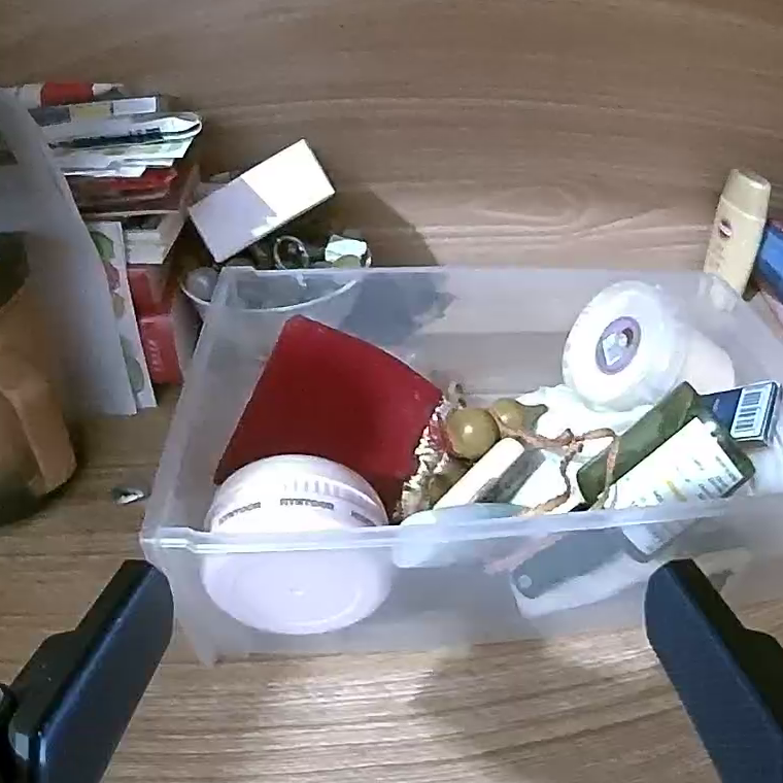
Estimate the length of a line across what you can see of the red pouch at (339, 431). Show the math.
True size ≈ 6.8 cm
Endpoints: (251, 396), (415, 462)
Apparent size = √((415 − 251)² + (462 − 396)²) = 177 px
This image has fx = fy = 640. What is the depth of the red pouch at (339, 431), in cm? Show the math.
Depth = focal length × true size / apparent size = 640 × 6.8 / 177 = 24.6 cm
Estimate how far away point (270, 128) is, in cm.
34.7
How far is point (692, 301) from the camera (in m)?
0.312
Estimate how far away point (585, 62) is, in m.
0.349
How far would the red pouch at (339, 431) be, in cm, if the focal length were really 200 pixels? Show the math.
Depth = focal length × true size / apparent size = 200 × 6.8 / 177 = 7.7 cm
